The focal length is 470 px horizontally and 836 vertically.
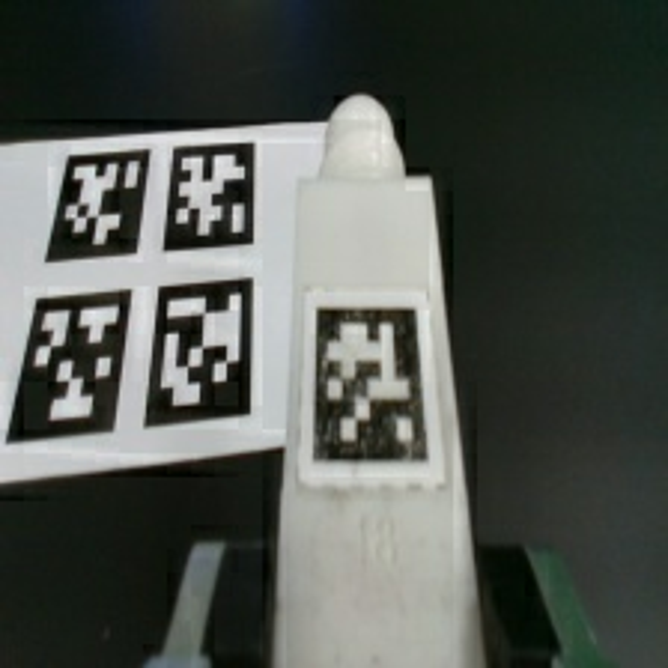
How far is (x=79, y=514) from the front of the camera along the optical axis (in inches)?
7.93

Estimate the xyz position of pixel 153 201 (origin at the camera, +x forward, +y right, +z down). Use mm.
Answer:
(266, -104, -40)

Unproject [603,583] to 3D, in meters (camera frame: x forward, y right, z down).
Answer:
(0.196, 0.110, 0.059)

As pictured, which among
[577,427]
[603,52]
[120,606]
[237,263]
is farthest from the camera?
[603,52]

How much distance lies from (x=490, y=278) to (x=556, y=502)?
7.4cm

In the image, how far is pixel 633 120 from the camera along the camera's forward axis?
0.981 feet

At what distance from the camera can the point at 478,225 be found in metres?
0.265

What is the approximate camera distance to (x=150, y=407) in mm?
220

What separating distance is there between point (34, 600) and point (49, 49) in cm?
21.9

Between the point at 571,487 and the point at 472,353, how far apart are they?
0.055 metres

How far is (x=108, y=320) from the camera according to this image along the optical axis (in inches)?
9.31

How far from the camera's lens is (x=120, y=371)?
226 millimetres

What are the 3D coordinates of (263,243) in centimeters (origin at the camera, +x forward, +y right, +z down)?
(25.6, -4.1, -2.6)

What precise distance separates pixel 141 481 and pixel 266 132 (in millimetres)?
139

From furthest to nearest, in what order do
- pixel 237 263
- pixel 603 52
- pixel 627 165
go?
pixel 603 52
pixel 627 165
pixel 237 263

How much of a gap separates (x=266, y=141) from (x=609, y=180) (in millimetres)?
204

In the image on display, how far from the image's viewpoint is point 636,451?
217mm

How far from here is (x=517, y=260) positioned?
256 millimetres

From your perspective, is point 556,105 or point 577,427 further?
point 556,105

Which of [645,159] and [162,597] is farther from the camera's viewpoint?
[645,159]

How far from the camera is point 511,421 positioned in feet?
0.725

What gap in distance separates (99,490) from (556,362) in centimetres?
21.5

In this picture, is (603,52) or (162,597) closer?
(162,597)
